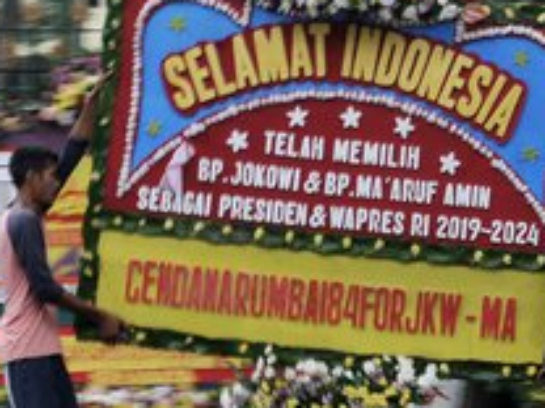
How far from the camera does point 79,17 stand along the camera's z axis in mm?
10842

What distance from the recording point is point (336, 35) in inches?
328

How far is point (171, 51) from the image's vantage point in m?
8.36

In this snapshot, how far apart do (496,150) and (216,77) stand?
1.09 m

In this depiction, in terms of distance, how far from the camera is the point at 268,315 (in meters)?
8.30

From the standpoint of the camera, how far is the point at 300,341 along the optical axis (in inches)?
327

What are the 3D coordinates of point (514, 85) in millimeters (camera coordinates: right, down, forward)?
(919, -452, 8346)

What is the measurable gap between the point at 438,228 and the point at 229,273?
32.0 inches

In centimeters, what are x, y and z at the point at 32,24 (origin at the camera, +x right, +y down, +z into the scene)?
(-115, -86, 1061)

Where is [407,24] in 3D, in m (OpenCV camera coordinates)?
(0.51, -0.67, 8.29)

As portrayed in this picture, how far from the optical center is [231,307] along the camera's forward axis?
8.31 meters

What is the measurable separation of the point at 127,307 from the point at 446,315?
121cm

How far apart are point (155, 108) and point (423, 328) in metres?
1.31

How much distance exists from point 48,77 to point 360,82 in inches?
101

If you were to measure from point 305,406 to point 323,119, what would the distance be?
1115mm

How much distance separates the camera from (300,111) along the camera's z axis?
8.35 meters

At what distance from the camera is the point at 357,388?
8.05m

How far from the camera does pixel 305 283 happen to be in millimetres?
8331
